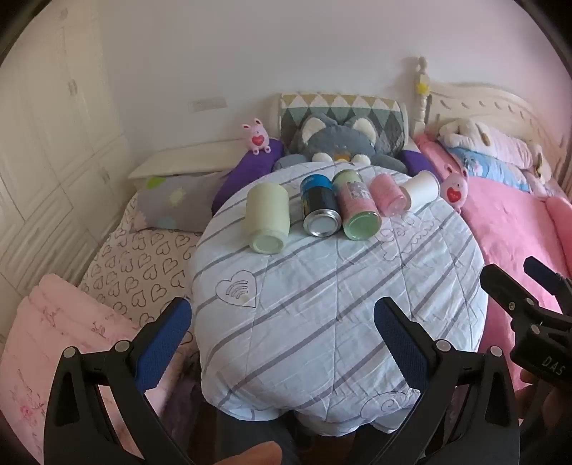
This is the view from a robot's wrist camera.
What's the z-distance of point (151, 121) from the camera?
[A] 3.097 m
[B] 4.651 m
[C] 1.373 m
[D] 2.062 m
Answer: C
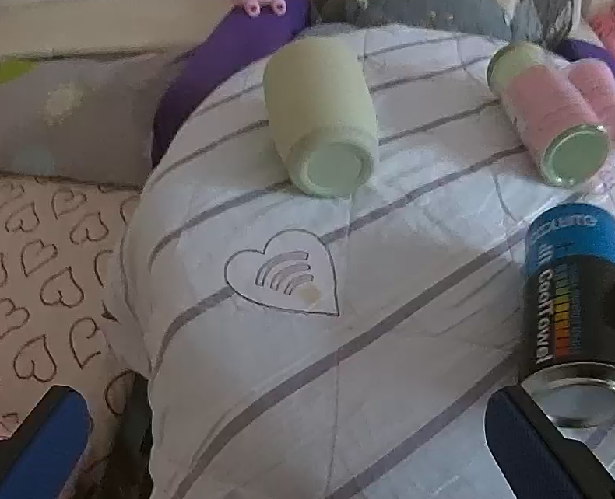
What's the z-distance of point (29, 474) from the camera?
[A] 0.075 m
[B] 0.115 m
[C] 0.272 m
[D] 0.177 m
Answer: A
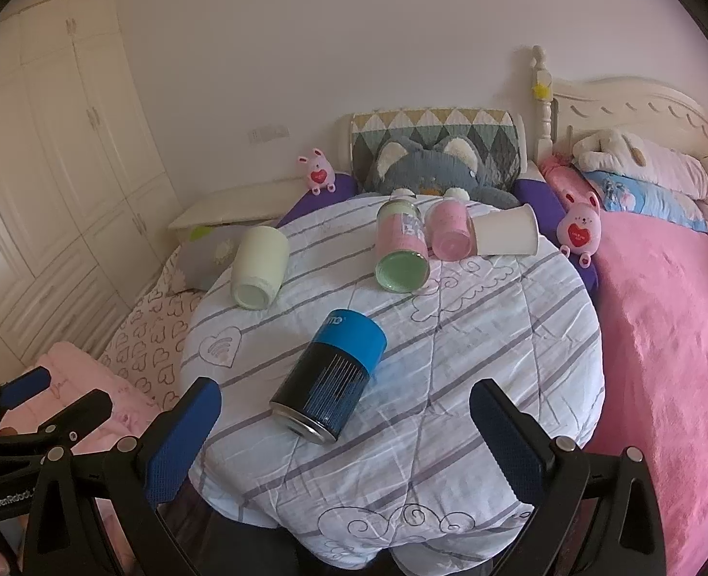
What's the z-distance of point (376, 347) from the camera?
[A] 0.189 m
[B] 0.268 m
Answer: B
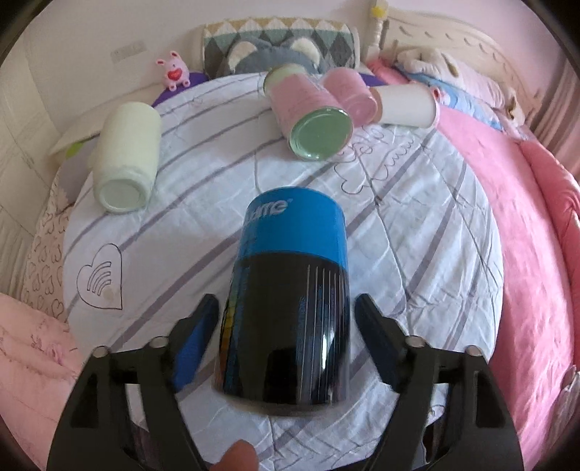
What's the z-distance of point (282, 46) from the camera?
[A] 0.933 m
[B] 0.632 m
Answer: B
